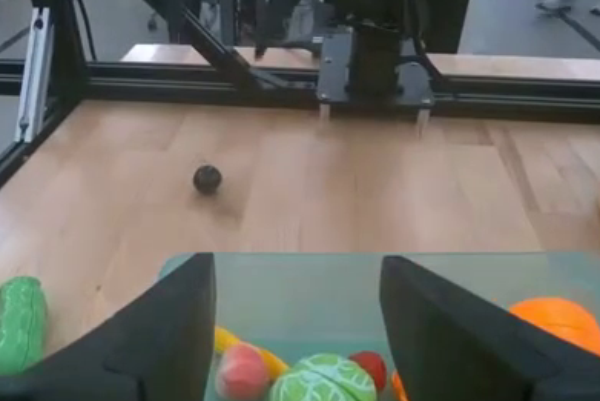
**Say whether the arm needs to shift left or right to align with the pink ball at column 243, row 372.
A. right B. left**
B. left

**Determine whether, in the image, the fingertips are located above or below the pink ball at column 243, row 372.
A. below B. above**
B. above

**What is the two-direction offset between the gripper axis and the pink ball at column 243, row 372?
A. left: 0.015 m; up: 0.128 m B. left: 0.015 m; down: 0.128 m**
B. left: 0.015 m; down: 0.128 m

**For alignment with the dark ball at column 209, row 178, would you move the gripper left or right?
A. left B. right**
A. left

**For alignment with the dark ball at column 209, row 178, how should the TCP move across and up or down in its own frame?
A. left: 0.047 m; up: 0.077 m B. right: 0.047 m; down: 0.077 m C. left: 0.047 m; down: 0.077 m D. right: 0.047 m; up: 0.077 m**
C. left: 0.047 m; down: 0.077 m

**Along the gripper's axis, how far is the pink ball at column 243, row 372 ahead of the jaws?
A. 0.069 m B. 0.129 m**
B. 0.129 m

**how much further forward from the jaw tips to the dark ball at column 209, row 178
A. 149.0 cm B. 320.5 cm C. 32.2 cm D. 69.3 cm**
C. 32.2 cm

